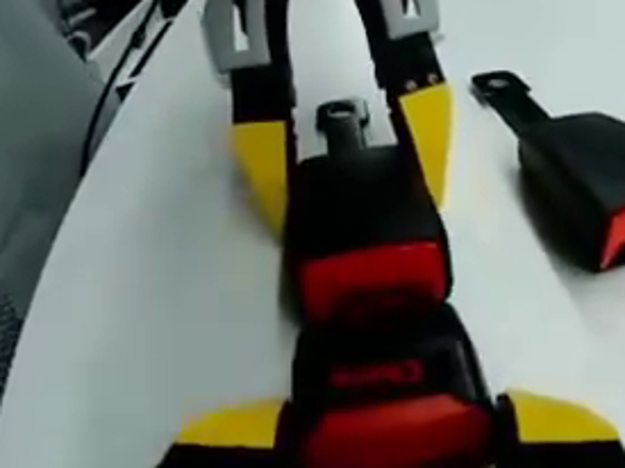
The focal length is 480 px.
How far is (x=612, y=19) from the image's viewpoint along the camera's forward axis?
0.30 meters

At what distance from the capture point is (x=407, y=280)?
0.13 meters

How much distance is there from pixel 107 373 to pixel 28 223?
0.14m

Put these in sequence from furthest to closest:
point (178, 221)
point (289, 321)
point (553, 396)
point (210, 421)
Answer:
1. point (178, 221)
2. point (289, 321)
3. point (553, 396)
4. point (210, 421)

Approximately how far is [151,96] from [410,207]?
26.2 cm

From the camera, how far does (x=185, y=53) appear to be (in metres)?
0.40

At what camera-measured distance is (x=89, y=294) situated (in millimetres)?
192

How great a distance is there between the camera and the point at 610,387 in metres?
0.12

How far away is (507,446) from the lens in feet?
0.28

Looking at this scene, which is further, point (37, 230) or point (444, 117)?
point (37, 230)

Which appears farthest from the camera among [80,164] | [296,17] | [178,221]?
[296,17]

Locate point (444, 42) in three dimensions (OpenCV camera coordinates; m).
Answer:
(0.091, -0.135, 0.310)

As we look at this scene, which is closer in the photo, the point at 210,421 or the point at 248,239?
the point at 210,421

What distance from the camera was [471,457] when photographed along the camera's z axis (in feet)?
0.34

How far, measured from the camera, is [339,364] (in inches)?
4.64

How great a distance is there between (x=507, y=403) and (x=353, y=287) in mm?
54

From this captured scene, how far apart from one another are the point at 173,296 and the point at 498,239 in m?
0.13

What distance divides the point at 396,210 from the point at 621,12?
34.0cm

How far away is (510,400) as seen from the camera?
0.10 meters

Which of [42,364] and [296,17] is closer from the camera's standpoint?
[42,364]

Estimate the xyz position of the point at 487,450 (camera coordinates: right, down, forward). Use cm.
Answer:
(4.0, 5.3, 10.2)

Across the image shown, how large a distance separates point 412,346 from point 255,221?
4.18 inches

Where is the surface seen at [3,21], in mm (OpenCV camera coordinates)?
(-219, -136, 257)
